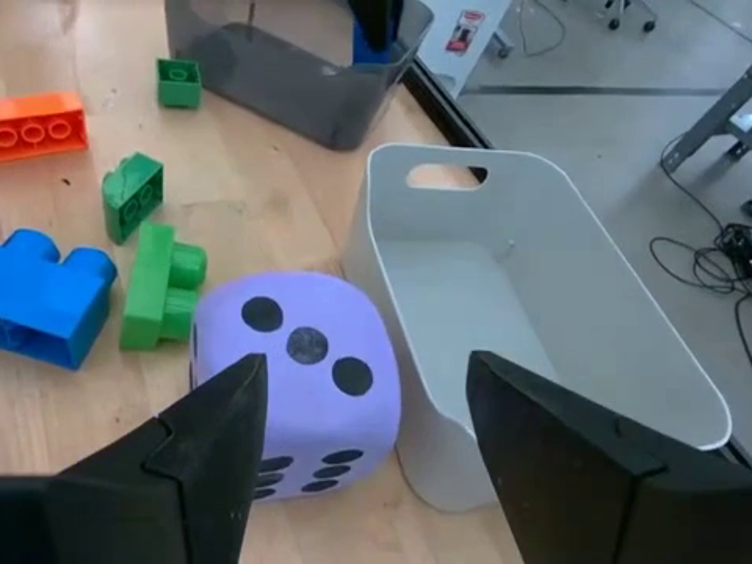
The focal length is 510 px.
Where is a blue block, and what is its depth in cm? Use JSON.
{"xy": [24, 304], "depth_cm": 23.5}
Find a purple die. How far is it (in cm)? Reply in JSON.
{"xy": [295, 315], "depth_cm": 21.2}
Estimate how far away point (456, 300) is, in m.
0.347
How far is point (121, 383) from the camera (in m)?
0.256
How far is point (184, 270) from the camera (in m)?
0.279
